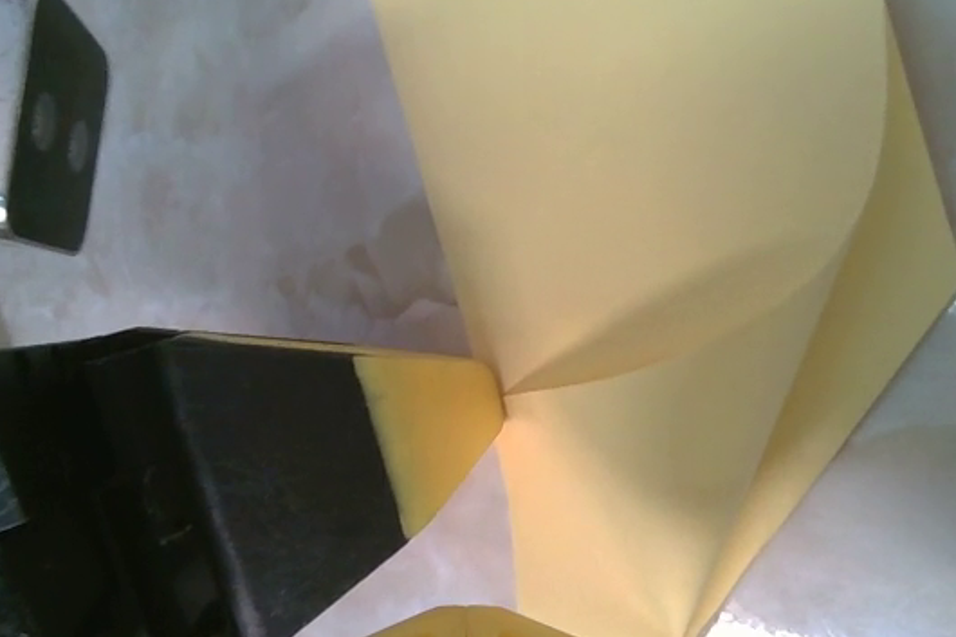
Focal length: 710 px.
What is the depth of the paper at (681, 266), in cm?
13.3
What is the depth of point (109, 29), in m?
0.27
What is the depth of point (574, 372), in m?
0.14
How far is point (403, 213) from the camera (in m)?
0.17
